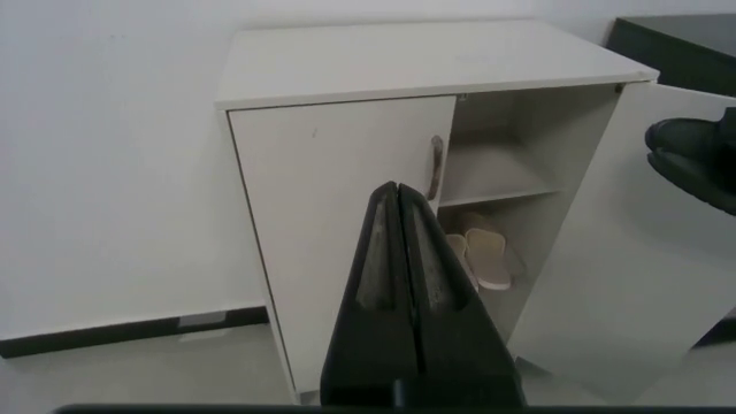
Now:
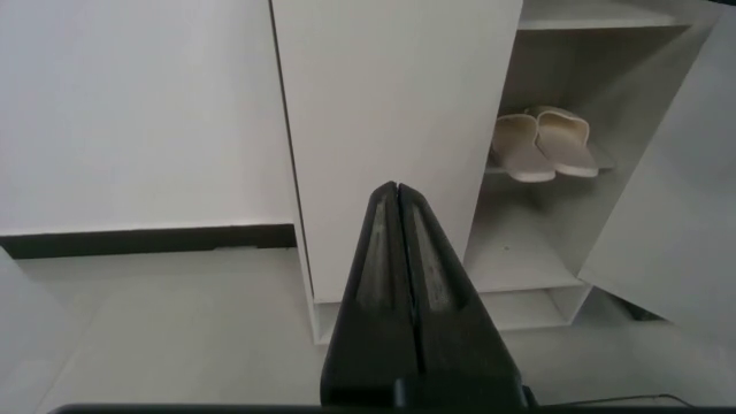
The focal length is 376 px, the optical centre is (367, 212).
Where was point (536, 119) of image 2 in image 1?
[464, 236]
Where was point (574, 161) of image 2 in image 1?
[492, 277]
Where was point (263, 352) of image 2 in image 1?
out of view
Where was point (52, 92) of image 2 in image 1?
[47, 231]
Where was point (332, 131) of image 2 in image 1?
[301, 288]
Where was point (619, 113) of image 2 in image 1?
[524, 235]
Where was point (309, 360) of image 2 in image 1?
out of view
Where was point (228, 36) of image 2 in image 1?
[205, 181]
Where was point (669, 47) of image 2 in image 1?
[552, 205]
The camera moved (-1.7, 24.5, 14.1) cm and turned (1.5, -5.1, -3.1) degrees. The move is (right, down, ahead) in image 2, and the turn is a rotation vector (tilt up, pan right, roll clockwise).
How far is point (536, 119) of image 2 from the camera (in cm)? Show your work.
Match in image 1: (464, 236)
Lens distortion: small
With the camera's turn undone = (464, 236) rotated by (-1.5, 5.1, 3.1) degrees = (499, 253)
Parallax in y = 253 - 119 = 134 px
Pixels from centre = 253 - 212 = 41 px
Depth = (focal length · move down - pixels from centre · move ahead) / parallax = (376 · 24.5 - 41 · 14.1) / 134 = (9212 - 578.1) / 134 = 8633.9 / 134 = 64.4 cm
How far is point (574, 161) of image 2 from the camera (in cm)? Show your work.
Match in image 1: (492, 277)
Lens distortion: small
With the camera's turn undone = (492, 277) rotated by (-1.5, 5.1, 3.1) degrees = (527, 297)
Parallax in y = 297 - 161 = 136 px
Pixels from centre = 297 - 212 = 85 px
Depth = (focal length · move down - pixels from centre · move ahead) / parallax = (376 · 24.5 - 85 · 14.1) / 136 = (9212 - 1198.5) / 136 = 8013.5 / 136 = 58.9 cm
